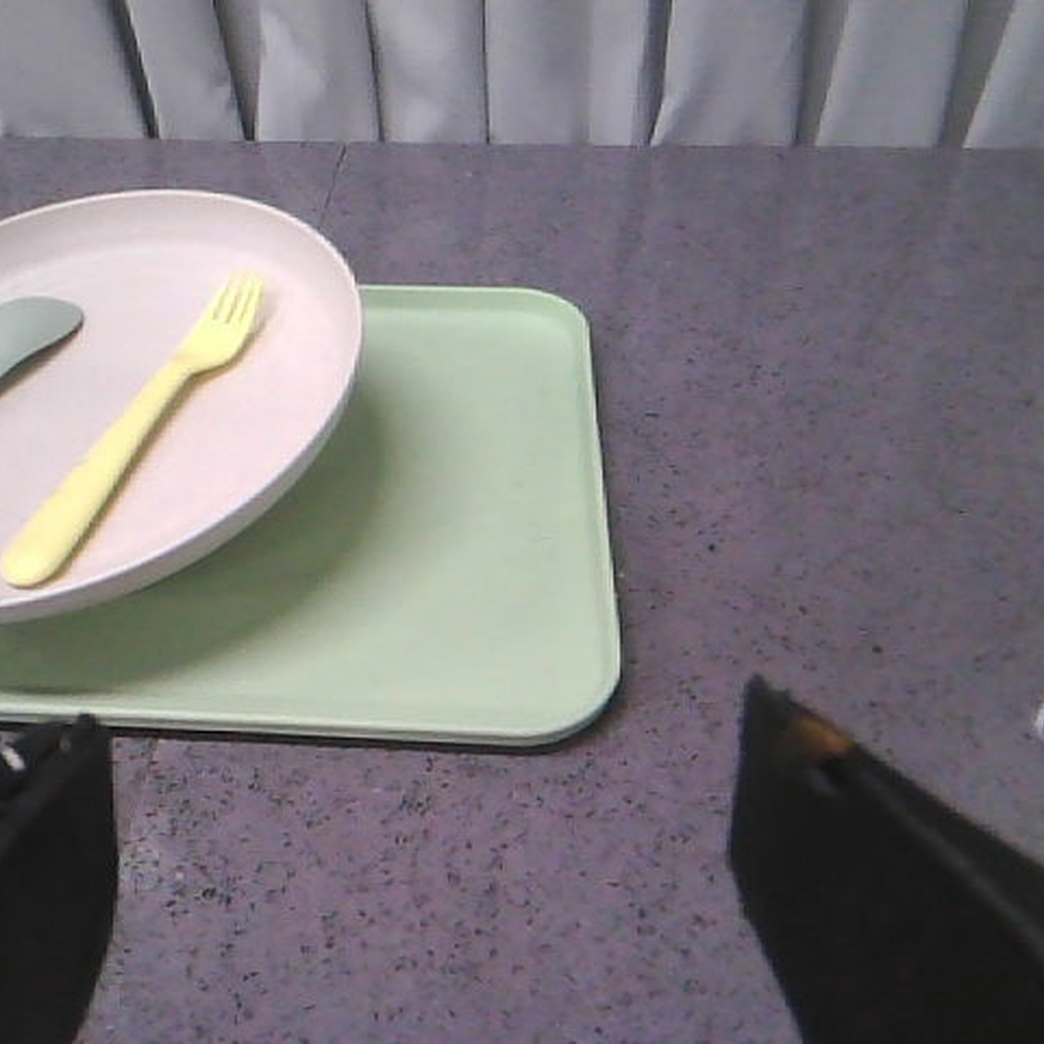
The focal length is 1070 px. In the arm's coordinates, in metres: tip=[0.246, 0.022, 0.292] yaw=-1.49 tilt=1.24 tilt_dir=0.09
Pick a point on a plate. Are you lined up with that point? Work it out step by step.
Plate: pixel (138, 259)
Where the gripper would land, going straight down: below the picture
Error right in the picture ≈ -0.128 m
Error up in the picture ≈ 0.376 m
Picture right, in the arm's axes = (cos(yaw), sin(yaw)) = (cos(-1.49), sin(-1.49)) = (0.081, -0.997)
Picture up, in the arm's axes = (-sin(yaw), cos(yaw)) = (0.997, 0.081)
Move = error right · picture right + error up · picture up = -0.128 · (0.081, -0.997) + 0.376 · (0.997, 0.081) = (0.365, 0.158) m
New position = tip + move = (0.246, 0.022) + (0.365, 0.158) = (0.611, 0.180) m
Length of the move = √(0.365² + 0.158²) = 0.398 m
Lined up (within 0.02 m)? 0.398 ≥ 0.02, so no
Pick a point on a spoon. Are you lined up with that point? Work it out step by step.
Spoon: pixel (18, 327)
Where the gripper would land, going straight down: below the picture
Error right in the picture ≈ -0.177 m
Error up in the picture ≈ 0.341 m
Picture right, in the arm's axes = (cos(yaw), sin(yaw)) = (cos(-1.49), sin(-1.49)) = (0.081, -0.997)
Picture up, in the arm's axes = (-sin(yaw), cos(yaw)) = (0.997, 0.081)
Move = error right · picture right + error up · picture up = -0.177 · (0.081, -0.997) + 0.341 · (0.997, 0.081) = (0.326, 0.204) m
New position = tip + move = (0.246, 0.022) + (0.326, 0.204) = (0.572, 0.226) m
Length of the move = √(0.326² + 0.204²) = 0.385 m
Lined up (within 0.02 m)? 0.385 ≥ 0.02, so no
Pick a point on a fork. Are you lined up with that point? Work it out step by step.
Fork: pixel (61, 523)
Where the gripper would land, going straight down: below the picture
Error right in the picture ≈ -0.135 m
Error up in the picture ≈ 0.229 m
Picture right, in the arm's axes = (cos(yaw), sin(yaw)) = (cos(-1.49), sin(-1.49)) = (0.081, -0.997)
Picture up, in the arm's axes = (-sin(yaw), cos(yaw)) = (0.997, 0.081)
Move = error right · picture right + error up · picture up = -0.135 · (0.081, -0.997) + 0.229 · (0.997, 0.081) = (0.217, 0.153) m
New position = tip + move = (0.246, 0.022) + (0.217, 0.153) = (0.463, 0.175) m
Length of the move = √(0.217² + 0.153²) = 0.266 m
Lined up (within 0.02 m)? 0.266 ≥ 0.02, so no
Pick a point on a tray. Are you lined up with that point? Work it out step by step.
Tray: pixel (425, 592)
Where the gripper would land, going straight down: below the picture
Error right in the picture ≈ -0.003 m
Error up in the picture ≈ 0.205 m
Picture right, in the arm's axes = (cos(yaw), sin(yaw)) = (cos(-1.49), sin(-1.49)) = (0.081, -0.997)
Picture up, in the arm's axes = (-sin(yaw), cos(yaw)) = (0.997, 0.081)
Move = error right · picture right + error up · picture up = -0.003 · (0.081, -0.997) + 0.205 · (0.997, 0.081) = (0.204, 0.020) m
New position = tip + move = (0.246, 0.022) + (0.204, 0.020) = (0.450, 0.042) m
Length of the move = √(0.204² + 0.020²) = 0.205 m
Lined up (within 0.02 m)? 0.205 ≥ 0.02, so no
